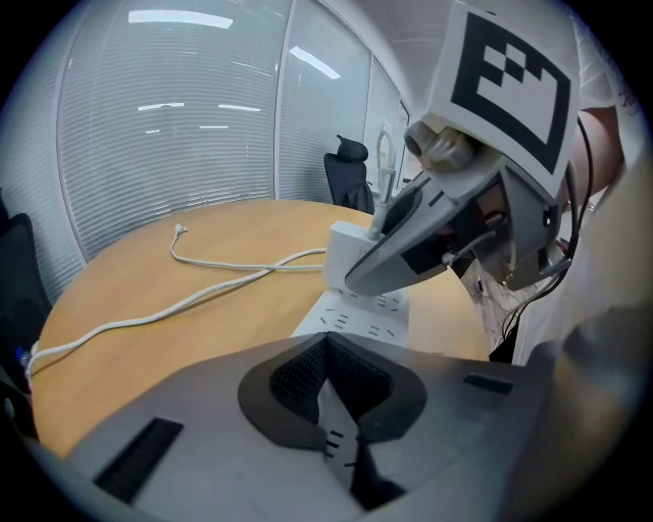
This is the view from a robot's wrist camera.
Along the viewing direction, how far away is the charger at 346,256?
Close to 13.5 cm.
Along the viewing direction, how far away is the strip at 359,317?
Close to 13.4 cm.
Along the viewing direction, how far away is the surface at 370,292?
Close to 12.2 cm.
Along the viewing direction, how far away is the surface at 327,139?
Close to 102.4 cm.
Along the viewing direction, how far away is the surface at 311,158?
Close to 100.4 cm.
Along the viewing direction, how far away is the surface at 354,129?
Close to 120.7 cm.
